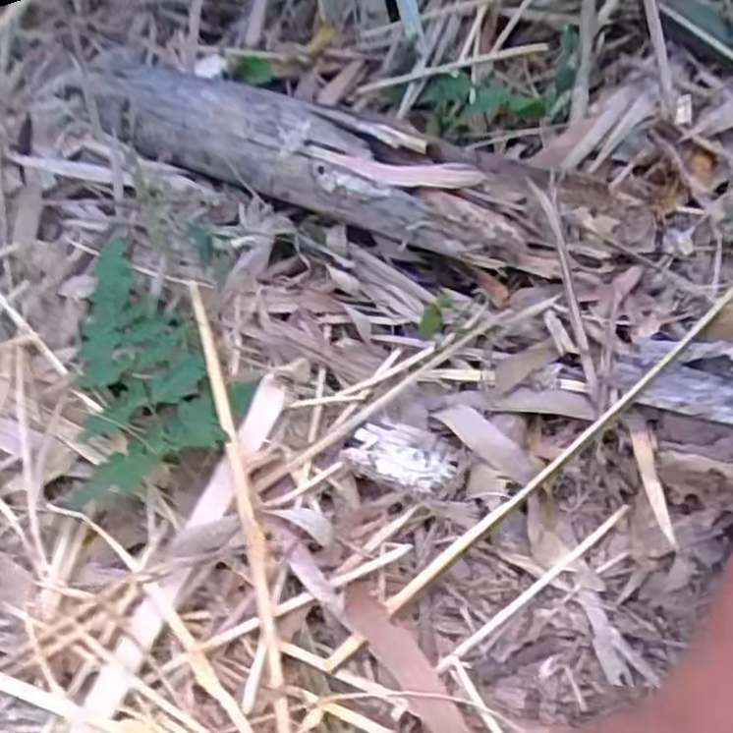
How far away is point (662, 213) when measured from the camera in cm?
62.6

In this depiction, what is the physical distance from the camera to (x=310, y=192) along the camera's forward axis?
0.668 meters

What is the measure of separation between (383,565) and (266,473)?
0.119 meters

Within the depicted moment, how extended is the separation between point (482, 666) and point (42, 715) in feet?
1.011

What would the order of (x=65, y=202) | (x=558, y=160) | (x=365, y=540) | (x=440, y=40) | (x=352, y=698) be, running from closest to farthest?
1. (x=352, y=698)
2. (x=365, y=540)
3. (x=558, y=160)
4. (x=65, y=202)
5. (x=440, y=40)

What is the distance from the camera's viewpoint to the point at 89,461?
624 mm

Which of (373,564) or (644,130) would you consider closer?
(373,564)

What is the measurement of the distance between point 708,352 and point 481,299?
174 millimetres

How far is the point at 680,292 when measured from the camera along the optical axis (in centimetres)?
59.0

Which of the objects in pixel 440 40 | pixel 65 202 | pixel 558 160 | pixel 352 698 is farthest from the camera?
pixel 440 40

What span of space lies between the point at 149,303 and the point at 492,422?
1.022 feet

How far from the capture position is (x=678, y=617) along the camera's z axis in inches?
20.33

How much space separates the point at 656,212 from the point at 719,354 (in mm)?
157

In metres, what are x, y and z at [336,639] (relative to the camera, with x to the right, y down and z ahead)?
(-0.022, 0.202, 0.544)

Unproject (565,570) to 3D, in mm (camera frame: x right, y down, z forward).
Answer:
(148, 151, 545)

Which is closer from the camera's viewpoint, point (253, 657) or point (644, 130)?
point (253, 657)

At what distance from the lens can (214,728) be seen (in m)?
0.508

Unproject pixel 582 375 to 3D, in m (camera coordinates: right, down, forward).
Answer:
(0.172, 0.007, 0.585)

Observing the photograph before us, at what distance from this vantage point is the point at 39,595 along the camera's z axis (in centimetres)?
56.8

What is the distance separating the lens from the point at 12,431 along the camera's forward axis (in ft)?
2.039

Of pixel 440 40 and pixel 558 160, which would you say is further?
pixel 440 40

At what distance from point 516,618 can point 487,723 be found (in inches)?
2.94

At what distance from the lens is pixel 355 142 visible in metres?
0.682
